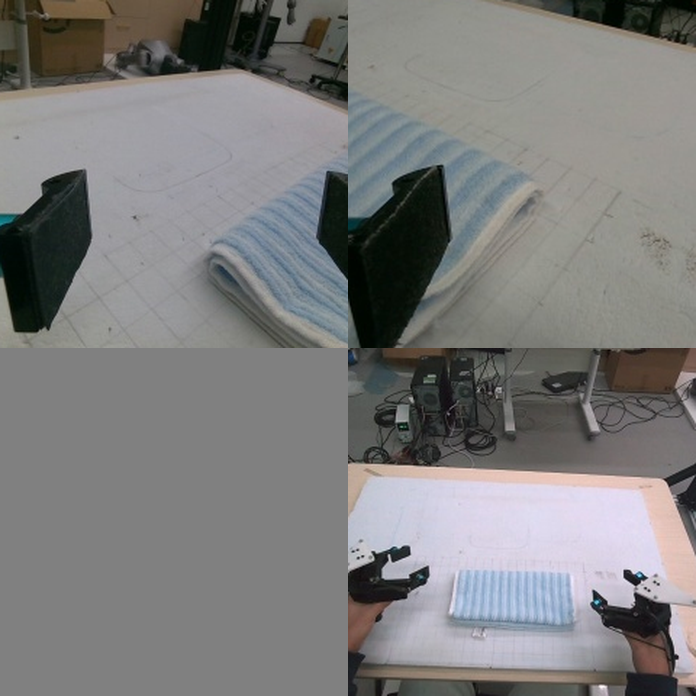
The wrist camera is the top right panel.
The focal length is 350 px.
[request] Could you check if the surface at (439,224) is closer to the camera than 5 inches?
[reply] Yes
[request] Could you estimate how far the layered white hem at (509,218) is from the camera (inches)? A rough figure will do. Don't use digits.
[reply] Eight inches
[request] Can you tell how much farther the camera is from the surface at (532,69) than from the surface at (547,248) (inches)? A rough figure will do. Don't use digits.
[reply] Seven inches
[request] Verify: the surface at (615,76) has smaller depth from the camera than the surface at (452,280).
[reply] No
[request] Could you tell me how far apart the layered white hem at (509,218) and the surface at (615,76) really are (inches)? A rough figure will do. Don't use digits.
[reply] Nine inches
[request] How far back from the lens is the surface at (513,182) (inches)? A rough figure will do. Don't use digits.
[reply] Eight inches
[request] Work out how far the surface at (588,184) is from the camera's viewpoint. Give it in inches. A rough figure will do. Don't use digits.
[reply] Nine inches
